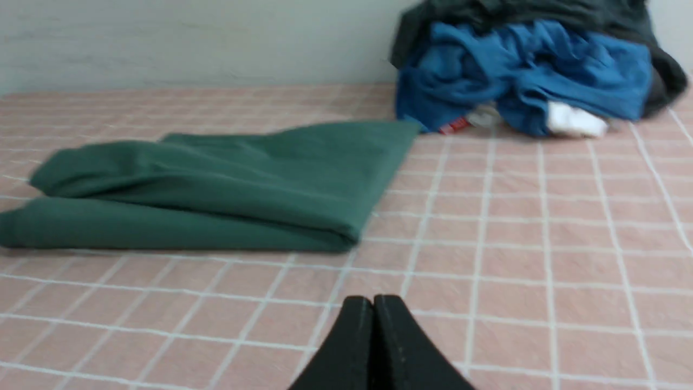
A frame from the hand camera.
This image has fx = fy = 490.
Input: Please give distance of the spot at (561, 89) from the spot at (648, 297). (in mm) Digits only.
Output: 262
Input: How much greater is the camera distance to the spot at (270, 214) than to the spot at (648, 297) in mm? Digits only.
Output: 76
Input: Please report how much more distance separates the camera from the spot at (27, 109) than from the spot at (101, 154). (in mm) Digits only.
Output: 351
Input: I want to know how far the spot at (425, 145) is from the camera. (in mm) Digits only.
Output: 540
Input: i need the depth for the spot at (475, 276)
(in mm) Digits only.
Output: 344
